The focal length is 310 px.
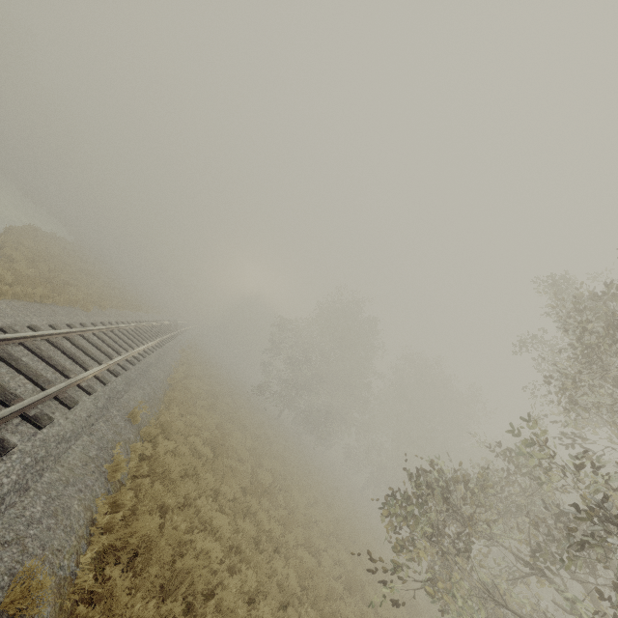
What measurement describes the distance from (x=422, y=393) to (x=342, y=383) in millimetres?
9555

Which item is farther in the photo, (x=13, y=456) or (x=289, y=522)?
(x=289, y=522)

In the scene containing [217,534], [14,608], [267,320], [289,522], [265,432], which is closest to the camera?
[14,608]

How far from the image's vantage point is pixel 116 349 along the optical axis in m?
12.3

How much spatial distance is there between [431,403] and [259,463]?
30949mm

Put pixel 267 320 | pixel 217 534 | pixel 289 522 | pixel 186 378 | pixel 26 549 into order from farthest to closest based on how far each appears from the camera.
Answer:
1. pixel 267 320
2. pixel 186 378
3. pixel 289 522
4. pixel 217 534
5. pixel 26 549

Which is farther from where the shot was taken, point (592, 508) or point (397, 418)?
point (397, 418)

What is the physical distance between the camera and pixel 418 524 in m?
8.00

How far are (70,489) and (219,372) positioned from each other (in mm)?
29955

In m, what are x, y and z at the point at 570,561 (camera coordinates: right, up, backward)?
(3.98, -3.84, -4.70)

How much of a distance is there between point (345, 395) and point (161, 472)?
28.2 metres

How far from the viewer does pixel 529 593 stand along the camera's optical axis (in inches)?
911

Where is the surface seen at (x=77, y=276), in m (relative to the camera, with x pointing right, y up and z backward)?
(-15.96, 2.23, -21.33)

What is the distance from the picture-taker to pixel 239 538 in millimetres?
7980

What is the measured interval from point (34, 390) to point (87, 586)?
376 cm

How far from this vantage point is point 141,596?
4750 millimetres

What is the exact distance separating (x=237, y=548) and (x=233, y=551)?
764 millimetres

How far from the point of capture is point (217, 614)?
5.23m

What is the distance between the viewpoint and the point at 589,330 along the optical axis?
7.60 m

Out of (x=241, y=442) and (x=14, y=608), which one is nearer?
(x=14, y=608)

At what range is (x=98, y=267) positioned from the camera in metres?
32.7

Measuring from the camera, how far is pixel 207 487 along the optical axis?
8.99 meters

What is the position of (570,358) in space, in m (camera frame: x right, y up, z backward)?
(6.82, -1.30, -8.06)
